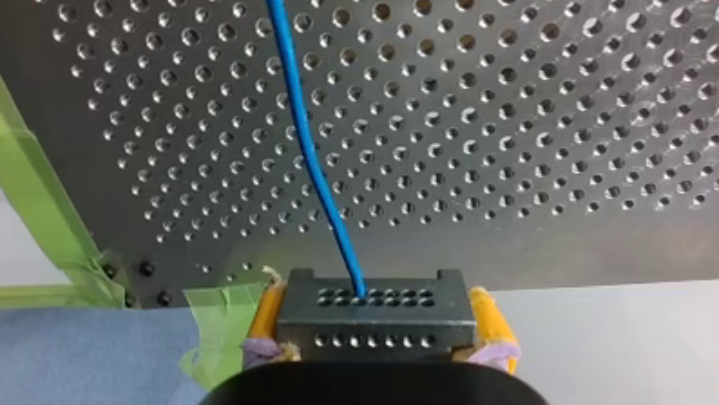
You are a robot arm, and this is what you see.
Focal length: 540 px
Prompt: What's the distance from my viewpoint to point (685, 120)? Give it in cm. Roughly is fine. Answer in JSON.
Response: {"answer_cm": 29}

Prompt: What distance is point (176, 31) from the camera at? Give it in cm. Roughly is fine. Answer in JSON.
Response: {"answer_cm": 29}

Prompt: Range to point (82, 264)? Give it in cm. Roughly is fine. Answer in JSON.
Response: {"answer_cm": 40}

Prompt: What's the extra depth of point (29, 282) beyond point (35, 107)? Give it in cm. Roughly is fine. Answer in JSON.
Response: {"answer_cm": 10}

